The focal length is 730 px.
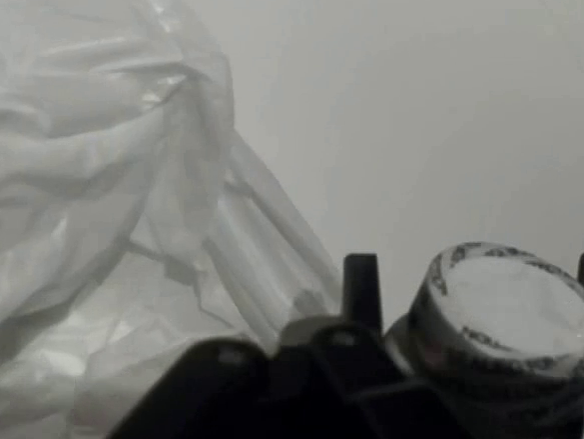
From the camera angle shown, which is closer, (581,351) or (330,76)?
(581,351)

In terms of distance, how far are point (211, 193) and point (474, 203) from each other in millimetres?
136

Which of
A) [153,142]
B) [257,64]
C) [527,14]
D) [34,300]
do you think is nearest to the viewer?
[34,300]

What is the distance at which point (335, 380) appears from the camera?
112 millimetres

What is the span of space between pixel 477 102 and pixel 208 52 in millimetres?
153

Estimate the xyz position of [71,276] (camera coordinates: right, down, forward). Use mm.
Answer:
(-61, 16, 209)

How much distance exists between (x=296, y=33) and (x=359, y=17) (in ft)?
0.138

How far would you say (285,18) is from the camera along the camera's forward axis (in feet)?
0.992

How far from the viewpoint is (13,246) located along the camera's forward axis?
0.204 meters

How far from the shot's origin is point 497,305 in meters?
0.141

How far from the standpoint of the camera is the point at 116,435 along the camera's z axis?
0.334 ft

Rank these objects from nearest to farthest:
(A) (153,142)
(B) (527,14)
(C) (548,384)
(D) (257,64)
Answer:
(C) (548,384)
(A) (153,142)
(D) (257,64)
(B) (527,14)

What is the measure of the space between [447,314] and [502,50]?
0.284m

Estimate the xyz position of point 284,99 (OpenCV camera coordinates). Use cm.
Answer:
(-0.3, -4.7, 28.7)

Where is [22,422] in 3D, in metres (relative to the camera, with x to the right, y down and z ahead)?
(-0.067, 0.051, 0.192)

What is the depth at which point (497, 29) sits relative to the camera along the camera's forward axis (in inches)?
15.44

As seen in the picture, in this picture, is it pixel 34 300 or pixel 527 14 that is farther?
pixel 527 14

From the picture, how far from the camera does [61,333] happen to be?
0.679 ft

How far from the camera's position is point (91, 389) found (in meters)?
0.199

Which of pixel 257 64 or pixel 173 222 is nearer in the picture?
pixel 173 222

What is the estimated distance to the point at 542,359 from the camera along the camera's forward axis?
0.430 ft

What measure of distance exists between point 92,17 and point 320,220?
0.106 meters
